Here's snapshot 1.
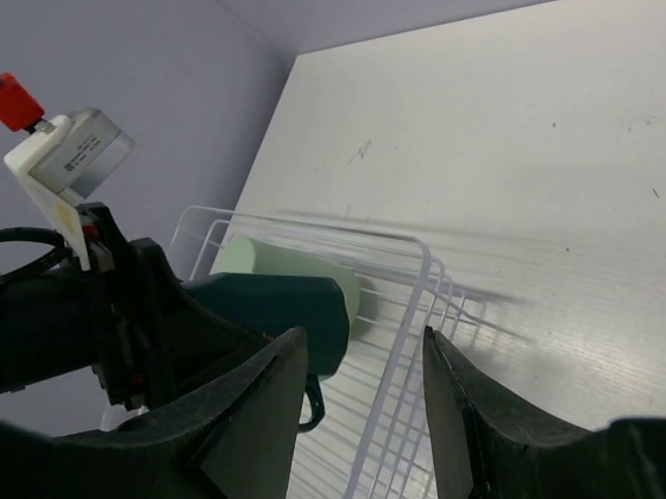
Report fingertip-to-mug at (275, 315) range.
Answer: 182 mm
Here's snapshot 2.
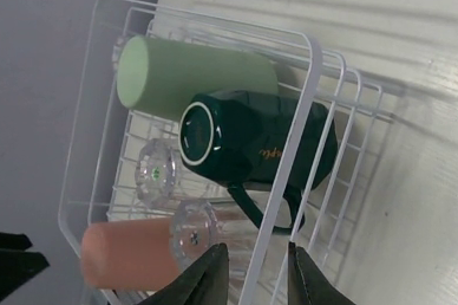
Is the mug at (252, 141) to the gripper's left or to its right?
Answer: Left
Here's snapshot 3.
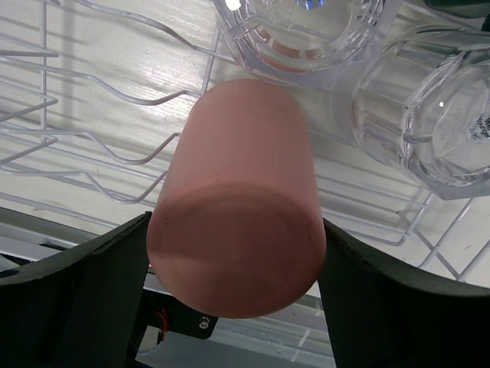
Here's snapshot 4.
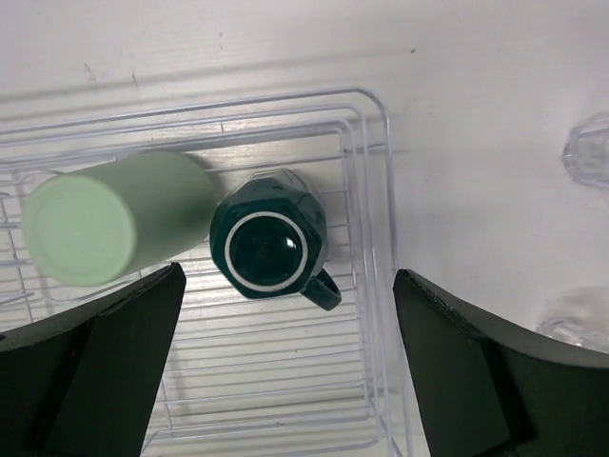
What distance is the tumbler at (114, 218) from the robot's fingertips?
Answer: 100 mm
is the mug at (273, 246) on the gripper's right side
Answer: No
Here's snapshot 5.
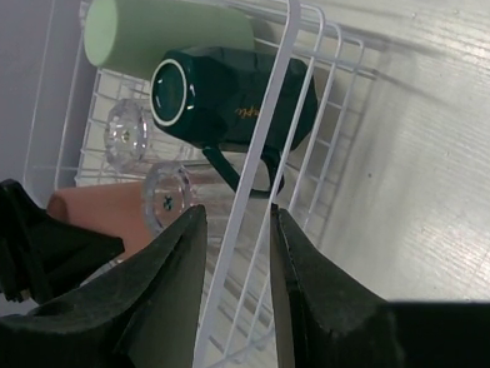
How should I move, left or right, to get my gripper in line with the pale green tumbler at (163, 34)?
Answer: Left
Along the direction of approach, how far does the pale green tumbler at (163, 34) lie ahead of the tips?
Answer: 243 mm
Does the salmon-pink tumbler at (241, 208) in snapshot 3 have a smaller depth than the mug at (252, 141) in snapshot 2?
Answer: Yes
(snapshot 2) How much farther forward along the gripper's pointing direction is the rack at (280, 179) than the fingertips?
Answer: 125 mm
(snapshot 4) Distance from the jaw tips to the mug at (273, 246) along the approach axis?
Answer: 45 mm
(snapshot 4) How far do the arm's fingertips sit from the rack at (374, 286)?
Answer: 221 mm
